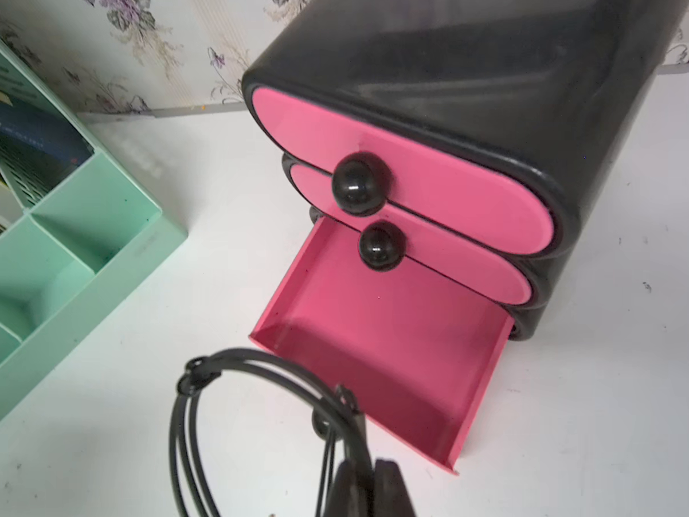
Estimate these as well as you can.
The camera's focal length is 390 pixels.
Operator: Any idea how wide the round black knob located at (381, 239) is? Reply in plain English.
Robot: 2.9 cm wide.
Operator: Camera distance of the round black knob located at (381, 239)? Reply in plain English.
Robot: It's roughly 23.7 cm from the lens.
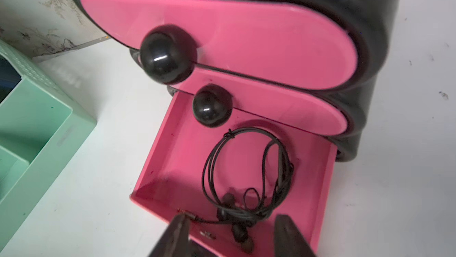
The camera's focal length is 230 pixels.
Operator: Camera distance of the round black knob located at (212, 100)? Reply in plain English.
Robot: It's roughly 16.6 cm from the lens.
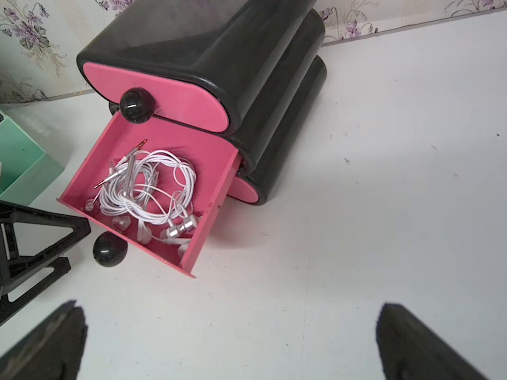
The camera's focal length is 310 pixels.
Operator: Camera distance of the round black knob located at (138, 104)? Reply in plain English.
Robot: It's roughly 27.0 cm from the lens.
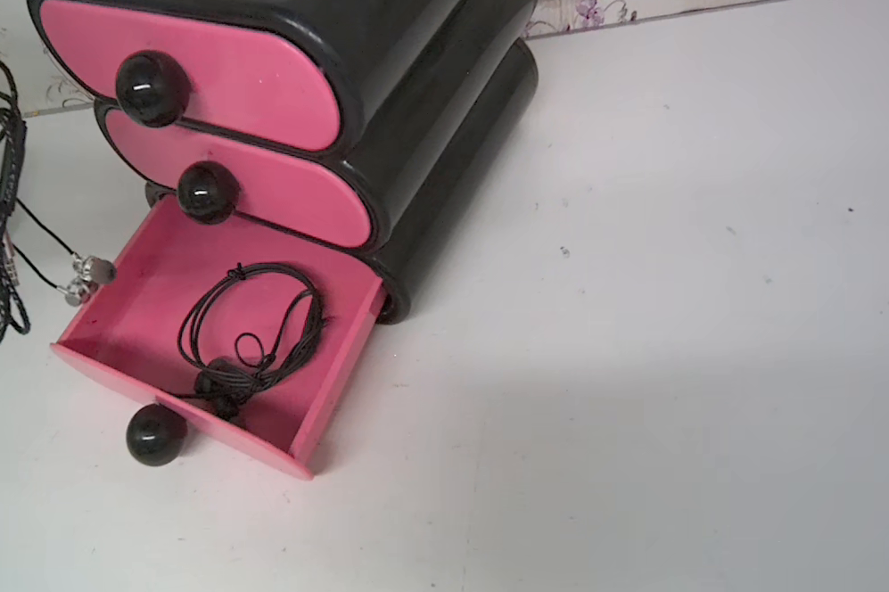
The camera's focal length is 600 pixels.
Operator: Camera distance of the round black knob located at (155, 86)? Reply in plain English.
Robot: It's roughly 25.6 cm from the lens.
